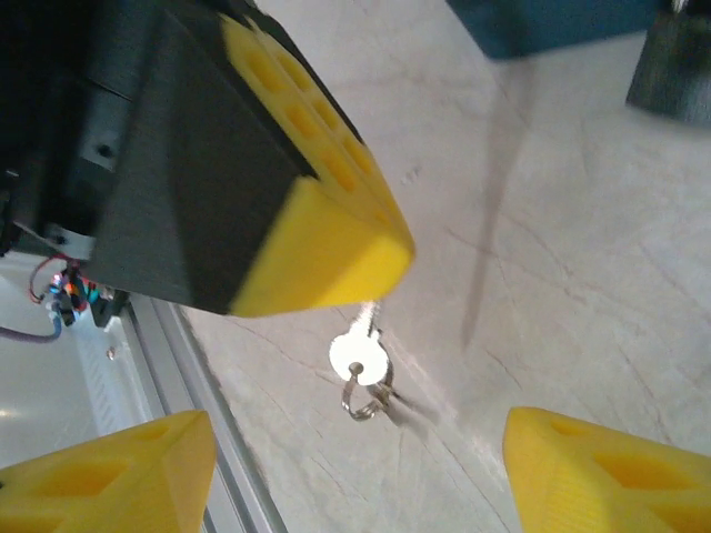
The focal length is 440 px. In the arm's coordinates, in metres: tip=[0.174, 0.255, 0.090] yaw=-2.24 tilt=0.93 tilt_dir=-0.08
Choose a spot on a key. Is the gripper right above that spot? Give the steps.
Key: pixel (358, 353)
Spot straight below the gripper: (494, 413)
Gap right in the picture ≈ -0.014 m
Gap up in the picture ≈ 0.018 m
Picture right, in the arm's axes = (cos(yaw), sin(yaw)) = (cos(-2.24), sin(-2.24)) = (-0.620, -0.784)
Picture up, in the arm's axes = (-sin(yaw), cos(yaw)) = (0.784, -0.620)
Move = gap right × picture right + gap up × picture up = -0.014 × (-0.620, -0.784) + 0.018 × (0.784, -0.620) = (0.023, 0.000) m
New position = tip + move = (0.174, 0.255) + (0.023, 0.000) = (0.197, 0.255) m
Distance to move = √(0.023² + 0.000²) = 0.023 m
Lined up (within 0.02 m)? 0.023 ≥ 0.02, so no
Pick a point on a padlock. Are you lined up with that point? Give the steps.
Padlock: pixel (672, 67)
Spot straight below the gripper: (494, 413)
Gap right in the picture ≈ 0.070 m
Gap up in the picture ≈ 0.099 m
Picture right, in the arm's axes = (cos(yaw), sin(yaw)) = (cos(-2.24), sin(-2.24)) = (-0.620, -0.784)
Picture up, in the arm's axes = (-sin(yaw), cos(yaw)) = (0.784, -0.620)
Move = gap right × picture right + gap up × picture up = 0.070 × (-0.620, -0.784) + 0.099 × (0.784, -0.620) = (0.034, -0.116) m
New position = tip + move = (0.174, 0.255) + (0.034, -0.116) = (0.208, 0.139) m
Distance to move = √(0.034² + (-0.116)²) = 0.121 m
Lined up (within 0.02 m)? 0.121 ≥ 0.02, so no
